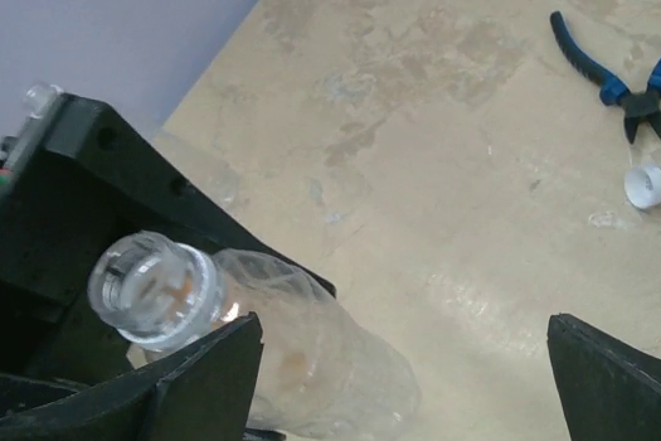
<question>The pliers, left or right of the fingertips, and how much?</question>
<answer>17.4 centimetres to the right.</answer>
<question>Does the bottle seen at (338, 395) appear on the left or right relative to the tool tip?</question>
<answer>Left.</answer>
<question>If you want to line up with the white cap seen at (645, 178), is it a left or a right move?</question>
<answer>Right.</answer>
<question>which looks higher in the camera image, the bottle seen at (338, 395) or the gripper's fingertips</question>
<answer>The gripper's fingertips.</answer>
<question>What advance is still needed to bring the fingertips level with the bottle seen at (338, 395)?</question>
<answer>2.1 centimetres.</answer>
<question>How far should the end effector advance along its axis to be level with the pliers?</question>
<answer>26.0 centimetres.</answer>
